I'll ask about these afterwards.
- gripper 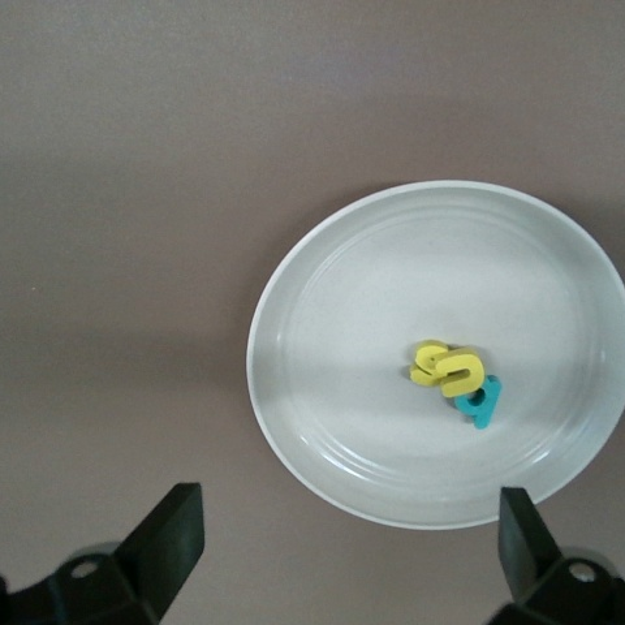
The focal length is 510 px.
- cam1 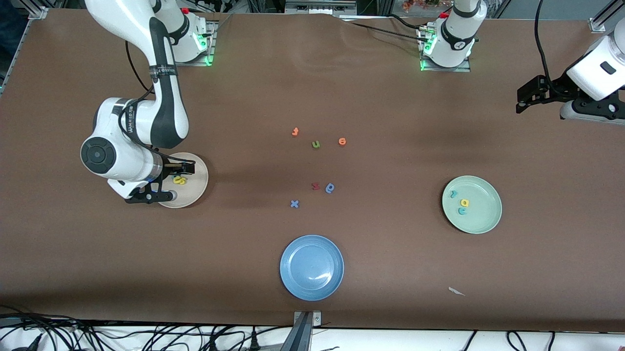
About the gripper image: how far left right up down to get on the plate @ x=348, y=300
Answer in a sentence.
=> Aiming the tool tip at the plate @ x=348, y=300 without moving forward requires 0.4 in to the left and 2.2 in up.
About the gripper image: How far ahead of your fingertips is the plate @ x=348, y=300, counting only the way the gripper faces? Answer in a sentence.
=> The gripper's remaining advance to be level with the plate @ x=348, y=300 is 4.4 in.
